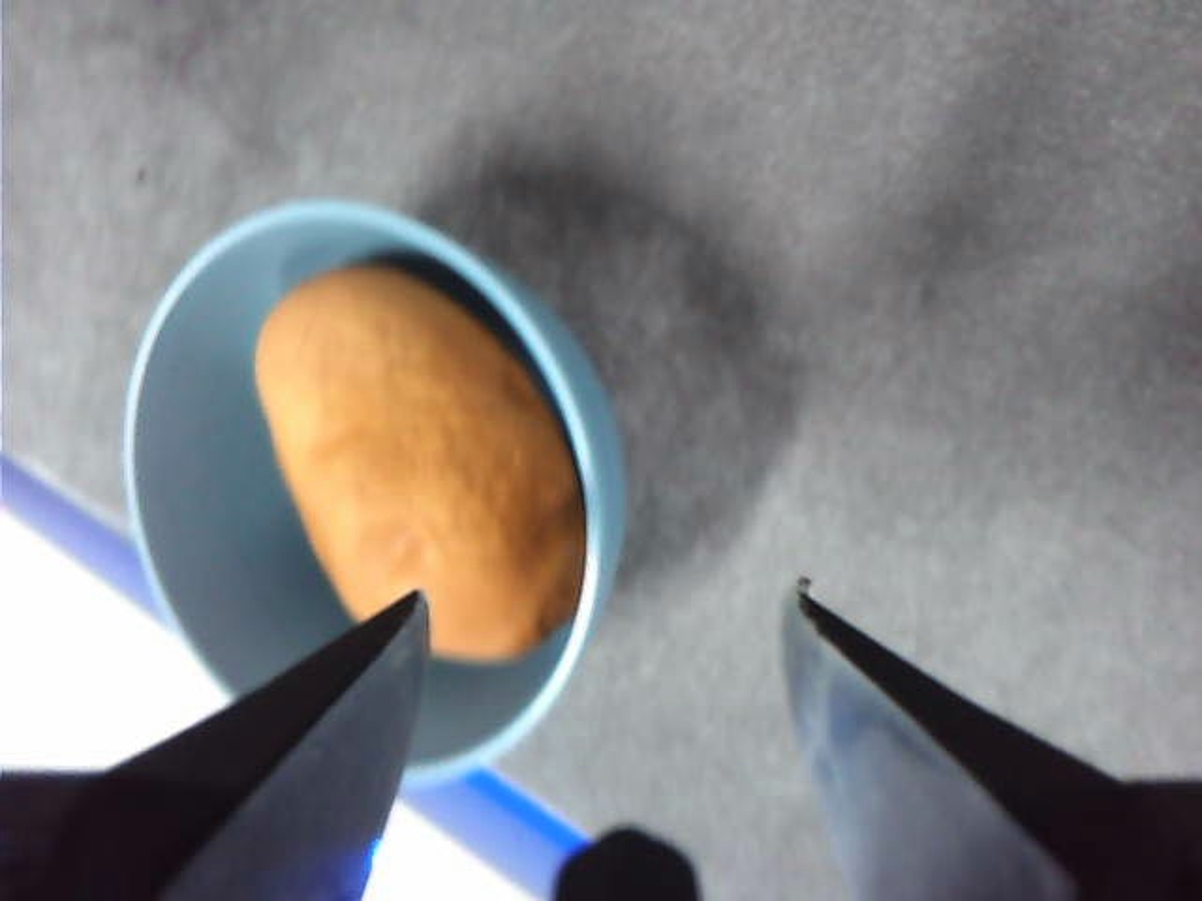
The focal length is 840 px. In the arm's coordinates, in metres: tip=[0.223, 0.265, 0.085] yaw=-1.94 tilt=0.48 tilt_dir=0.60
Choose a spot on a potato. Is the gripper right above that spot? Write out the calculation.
Potato: pixel (427, 464)
Going straight down, the gripper lands at: (739, 525)
Gap right in the image ≈ -0.048 m
Gap up in the image ≈ 0.018 m
Image right, in the arm's axes = (cos(yaw), sin(yaw)) = (cos(-1.94), sin(-1.94)) = (-0.361, -0.933)
Image up, in the arm's axes = (-sin(yaw), cos(yaw)) = (0.933, -0.361)
Move = gap right * image right + gap up * image up = -0.048 * (-0.361, -0.933) + 0.018 * (0.933, -0.361) = (0.034, 0.038) m
Target = tip + move = (0.223, 0.265) + (0.034, 0.038) = (0.257, 0.303) m
Length of the move = sqrt(0.034^2 + 0.038^2) = 0.051 m
Lined up (within 0.02 m)? 0.051 >= 0.02, so no
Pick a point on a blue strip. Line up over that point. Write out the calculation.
Blue strip: pixel (481, 808)
Going straight down, the gripper lands at: (739, 525)
Gap right in the image ≈ -0.076 m
Gap up in the image ≈ -0.093 m
Image right, in the arm's axes = (cos(yaw), sin(yaw)) = (cos(-1.94), sin(-1.94)) = (-0.361, -0.933)
Image up, in the arm's axes = (-sin(yaw), cos(yaw)) = (0.933, -0.361)
Move = gap right * image right + gap up * image up = -0.076 * (-0.361, -0.933) + (-0.093) * (0.933, -0.361) = (-0.059, 0.104) m
Target = tip + move = (0.223, 0.265) + (-0.059, 0.104) = (0.164, 0.369) m
Length of the move = sqrt((-0.059)^2 + 0.104^2) = 0.120 m
Lined up before the move (within 0.02 m)? 0.120 >= 0.02, so no
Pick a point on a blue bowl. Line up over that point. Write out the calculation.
Blue bowl: pixel (239, 582)
Going straight down, the gripper lands at: (739, 525)
Gap right in the image ≈ -0.116 m
Gap up in the image ≈ -0.018 m
Image right, in the arm's axes = (cos(yaw), sin(yaw)) = (cos(-1.94), sin(-1.94)) = (-0.361, -0.933)
Image up, in the arm's axes = (-sin(yaw), cos(yaw)) = (0.933, -0.361)
Move = gap right * image right + gap up * image up = -0.116 * (-0.361, -0.933) + (-0.018) * (0.933, -0.361) = (0.025, 0.115) m
Target = tip + move = (0.223, 0.265) + (0.025, 0.115) = (0.248, 0.380) m
Length of the move = sqrt(0.025^2 + 0.115^2) = 0.118 m
Lined up before the move (within 0.02 m)? 0.118 >= 0.02, so no
